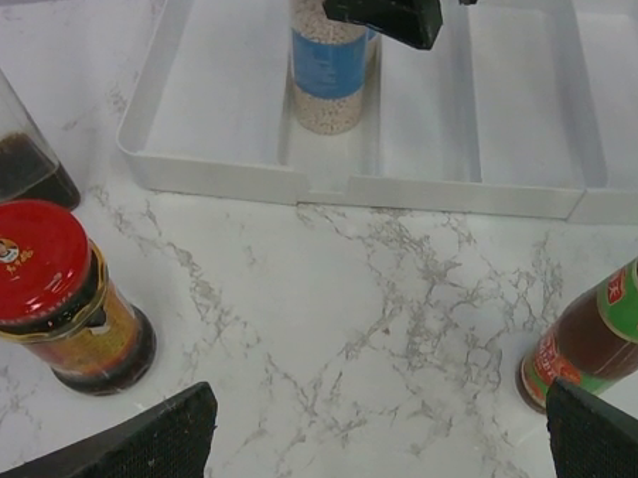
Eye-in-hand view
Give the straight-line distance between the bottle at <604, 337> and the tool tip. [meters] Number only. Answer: 0.183
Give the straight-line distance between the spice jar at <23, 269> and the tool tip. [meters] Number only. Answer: 0.203
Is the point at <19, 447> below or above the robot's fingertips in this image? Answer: below
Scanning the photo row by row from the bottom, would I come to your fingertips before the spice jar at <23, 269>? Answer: yes
